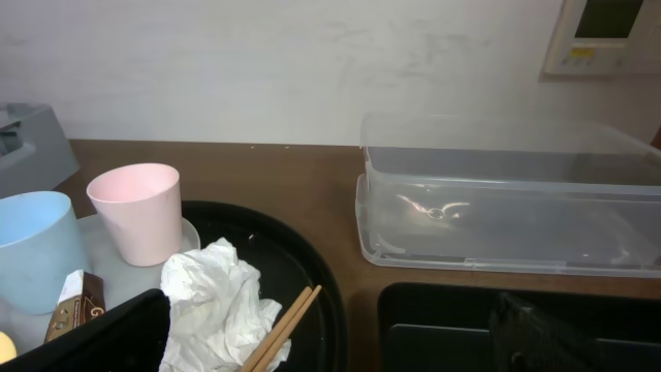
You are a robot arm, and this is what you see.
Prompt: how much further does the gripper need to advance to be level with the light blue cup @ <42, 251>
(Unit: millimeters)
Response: around 135 mm

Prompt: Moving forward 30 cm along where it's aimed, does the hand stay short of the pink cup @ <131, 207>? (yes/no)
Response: no

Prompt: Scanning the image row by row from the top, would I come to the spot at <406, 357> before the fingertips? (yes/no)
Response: no

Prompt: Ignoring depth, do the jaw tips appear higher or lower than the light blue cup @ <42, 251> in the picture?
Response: lower

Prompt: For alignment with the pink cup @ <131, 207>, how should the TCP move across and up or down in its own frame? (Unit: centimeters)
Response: left: 16.8 cm; down: 6.4 cm

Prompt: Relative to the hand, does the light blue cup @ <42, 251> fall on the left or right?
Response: left

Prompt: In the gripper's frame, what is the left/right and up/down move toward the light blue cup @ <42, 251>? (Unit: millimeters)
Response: left: 217 mm; down: 80 mm

